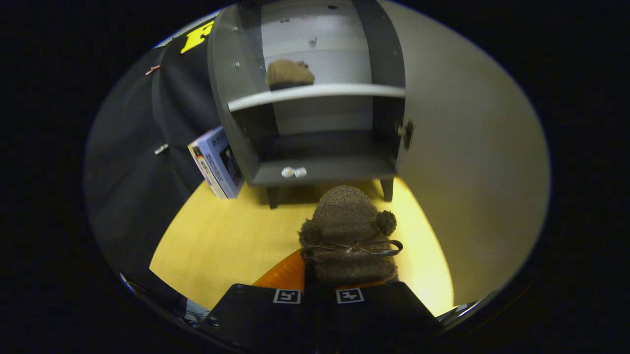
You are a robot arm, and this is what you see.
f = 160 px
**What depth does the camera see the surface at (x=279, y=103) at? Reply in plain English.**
It's 19.6 inches away.

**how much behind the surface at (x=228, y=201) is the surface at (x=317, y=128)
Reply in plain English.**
About 3.1 inches further away.

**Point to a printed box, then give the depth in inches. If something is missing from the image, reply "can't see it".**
(x=216, y=162), 16.0 inches

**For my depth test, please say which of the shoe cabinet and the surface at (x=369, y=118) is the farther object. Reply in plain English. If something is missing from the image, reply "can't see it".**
The surface at (x=369, y=118).

